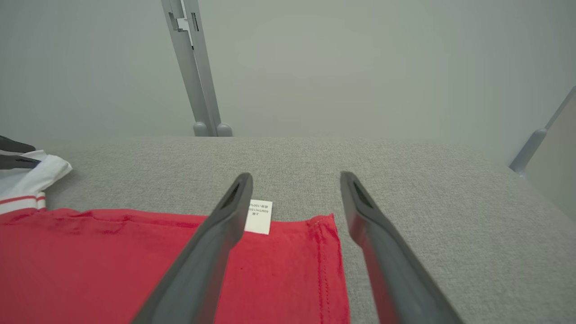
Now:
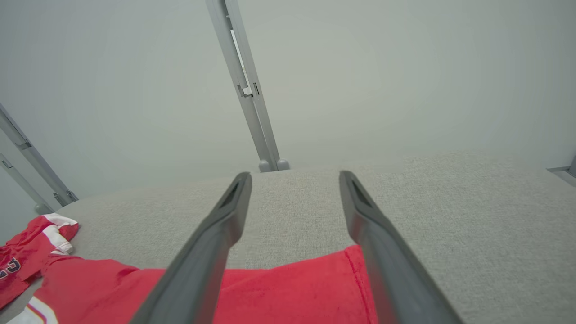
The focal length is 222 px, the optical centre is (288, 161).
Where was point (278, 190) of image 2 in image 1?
[200, 165]
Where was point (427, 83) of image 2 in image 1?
[401, 59]
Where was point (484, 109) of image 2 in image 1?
[448, 100]
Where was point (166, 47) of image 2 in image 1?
out of view
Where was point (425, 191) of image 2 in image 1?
[398, 188]
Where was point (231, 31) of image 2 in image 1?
out of view
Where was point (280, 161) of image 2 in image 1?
[221, 125]
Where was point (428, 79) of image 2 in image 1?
[402, 55]
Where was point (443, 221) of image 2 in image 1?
[422, 234]
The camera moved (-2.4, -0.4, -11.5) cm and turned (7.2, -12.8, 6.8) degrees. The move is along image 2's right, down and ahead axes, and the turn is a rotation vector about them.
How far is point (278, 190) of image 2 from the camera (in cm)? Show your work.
In image 1: (200, 165)
Lens distortion: small
Corrected for the turn = (200, 165) rotated by (-7.2, 12.8, -6.8) degrees = (255, 199)
Disparity in x = 255 - 278 = -23 px
Pixels from centre = 255 - 288 = -33 px
Depth = (focal length * move right - pixels from centre * move ahead) / disparity = (222 * (-2.4) - (-33) * (-11.5)) / (-23) = (-532.8 - 379.5) / (-23) = -912.3 / (-23) = 39.7 cm
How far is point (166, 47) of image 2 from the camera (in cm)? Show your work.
In image 1: out of view, so can't triangulate
Estimated depth ~ 64.2 cm
